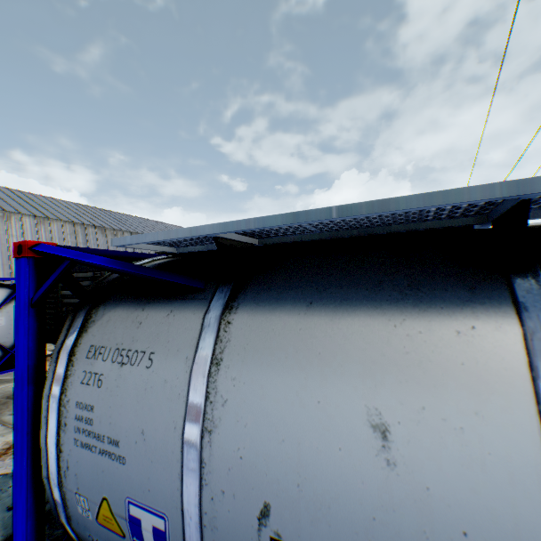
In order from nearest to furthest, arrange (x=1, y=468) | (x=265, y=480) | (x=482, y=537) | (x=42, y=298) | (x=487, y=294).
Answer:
(x=482, y=537) < (x=487, y=294) < (x=265, y=480) < (x=42, y=298) < (x=1, y=468)

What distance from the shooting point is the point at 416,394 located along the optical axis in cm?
114

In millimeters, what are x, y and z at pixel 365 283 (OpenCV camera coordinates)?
(491, 68, 1484)

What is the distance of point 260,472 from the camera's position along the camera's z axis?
1.34 metres

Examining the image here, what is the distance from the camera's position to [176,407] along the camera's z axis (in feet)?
5.30

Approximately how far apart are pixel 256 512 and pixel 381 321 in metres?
1.06

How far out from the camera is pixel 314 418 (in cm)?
128

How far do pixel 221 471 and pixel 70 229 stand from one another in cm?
4473

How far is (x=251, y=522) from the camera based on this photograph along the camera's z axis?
134cm

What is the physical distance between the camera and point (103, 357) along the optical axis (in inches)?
78.1

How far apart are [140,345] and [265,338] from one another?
925 mm

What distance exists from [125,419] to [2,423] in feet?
20.2

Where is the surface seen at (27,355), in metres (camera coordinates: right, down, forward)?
(-1.92, 0.67, 2.22)

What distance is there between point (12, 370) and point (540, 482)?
1238 centimetres

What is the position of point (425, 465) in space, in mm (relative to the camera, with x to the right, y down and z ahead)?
(578, 729, 1071)

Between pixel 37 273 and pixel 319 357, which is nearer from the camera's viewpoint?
pixel 319 357

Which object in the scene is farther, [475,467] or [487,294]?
[487,294]

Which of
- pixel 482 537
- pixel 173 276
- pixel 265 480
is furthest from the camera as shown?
pixel 173 276

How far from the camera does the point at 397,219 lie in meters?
1.60

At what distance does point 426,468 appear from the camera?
3.50ft

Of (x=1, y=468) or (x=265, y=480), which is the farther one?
(x=1, y=468)

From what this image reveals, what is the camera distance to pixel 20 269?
2304 mm

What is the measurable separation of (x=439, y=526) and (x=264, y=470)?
0.70m
